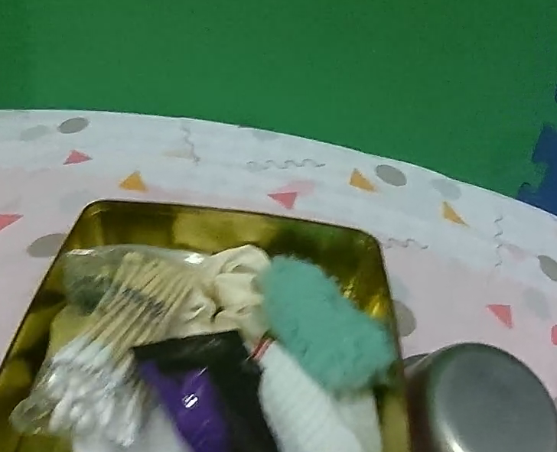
**How far from the camera would you say the point at (x=400, y=324) is, in inches?**
~11.6 inches

**How far from the camera would you say the point at (x=21, y=290) is, in inches?**
~10.3 inches

**How far from the camera would you say the point at (x=225, y=254) is, in inches?**
~10.5 inches

**How far from the camera would you say the point at (x=529, y=269) is, in inches?**
~14.8 inches

**How far from the camera would you say the point at (x=456, y=17) is, in inches?**
~15.5 inches

**How far from the camera would you say the point at (x=469, y=217) is, in inches?**
~16.3 inches

**Along the viewing direction, how far away is the point at (x=40, y=206), in inches?**
~13.2 inches

**In three-dimensional space, how far apart are the point at (x=456, y=17) and the point at (x=529, y=269), in inches?**
~9.1 inches

